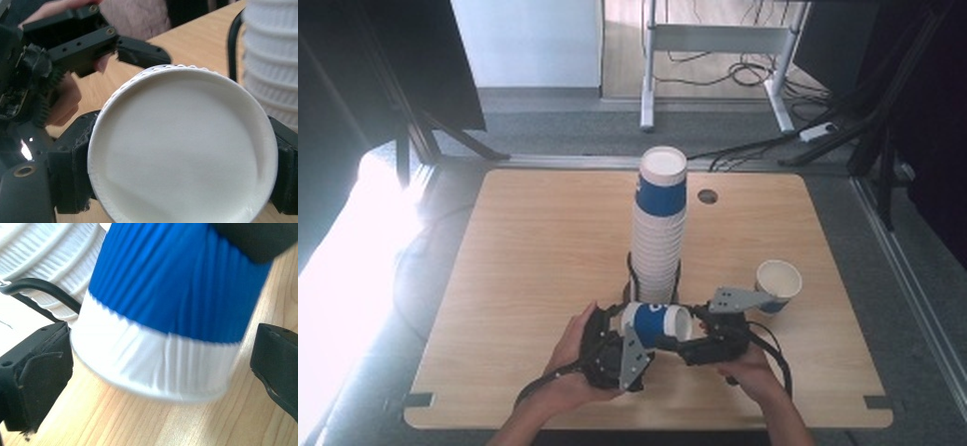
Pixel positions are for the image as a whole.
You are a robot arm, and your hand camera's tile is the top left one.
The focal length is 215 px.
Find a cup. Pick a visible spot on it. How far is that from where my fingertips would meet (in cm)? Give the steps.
Where the fingertips would meet: pixel (171, 128), depth ≈ 11.2 cm
Cup: pixel (183, 147), depth ≈ 7.1 cm
Ahead = object depth - fingertip depth = 7.1 - 11.2 = -4.1 cm
Right of the fingertips ≈ 0.1 cm
Down from the fingertips ≈ 0.3 cm
Distance = √(ahead² + right² + down²) = √((-4.1)² + 0.1² + 0.3²) = 4.1 cm
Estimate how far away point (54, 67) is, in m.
0.15
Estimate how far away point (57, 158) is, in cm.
6.7
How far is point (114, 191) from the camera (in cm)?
7.1
